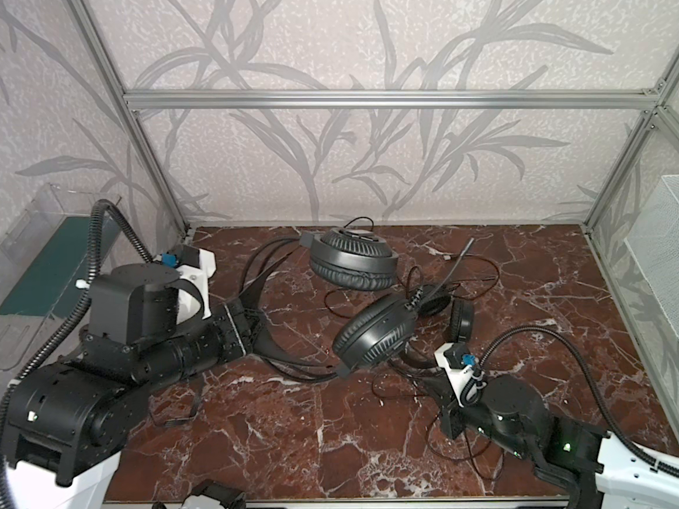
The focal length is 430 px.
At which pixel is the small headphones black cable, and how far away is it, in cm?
(447, 257), 116.0 cm
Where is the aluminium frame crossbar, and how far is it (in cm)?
(133, 99), 95.7 cm
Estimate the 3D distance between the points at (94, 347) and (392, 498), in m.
0.623
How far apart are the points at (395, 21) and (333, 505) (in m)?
0.939
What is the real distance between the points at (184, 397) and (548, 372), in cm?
79.7
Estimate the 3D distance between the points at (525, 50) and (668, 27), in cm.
28.0
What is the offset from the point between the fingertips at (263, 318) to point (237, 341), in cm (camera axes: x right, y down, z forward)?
-0.1, 1.1, -10.9
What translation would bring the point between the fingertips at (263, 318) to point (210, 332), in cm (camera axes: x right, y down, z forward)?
-3.1, 0.1, -10.7
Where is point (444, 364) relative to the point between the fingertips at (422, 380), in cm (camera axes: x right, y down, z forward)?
2.1, -5.2, -10.1
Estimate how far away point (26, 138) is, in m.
0.718
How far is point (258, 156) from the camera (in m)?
1.102
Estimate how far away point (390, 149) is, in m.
1.099
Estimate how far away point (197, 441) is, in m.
0.857
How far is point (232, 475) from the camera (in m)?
0.819
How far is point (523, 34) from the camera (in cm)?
88.3
